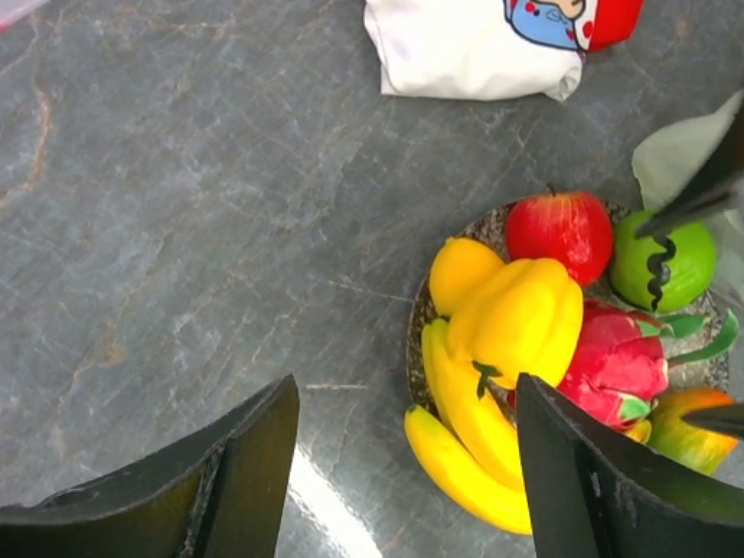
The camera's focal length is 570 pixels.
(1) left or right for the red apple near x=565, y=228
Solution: Right.
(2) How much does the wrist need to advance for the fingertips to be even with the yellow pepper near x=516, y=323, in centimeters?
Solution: 13 cm.
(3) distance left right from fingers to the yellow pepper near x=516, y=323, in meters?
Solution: 0.07 m right.
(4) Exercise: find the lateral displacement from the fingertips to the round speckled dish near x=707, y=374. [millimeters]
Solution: 253 mm right.
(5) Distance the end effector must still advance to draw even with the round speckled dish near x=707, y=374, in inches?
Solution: 7 in.
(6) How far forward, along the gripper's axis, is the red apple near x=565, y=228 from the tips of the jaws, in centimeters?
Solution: 22 cm.
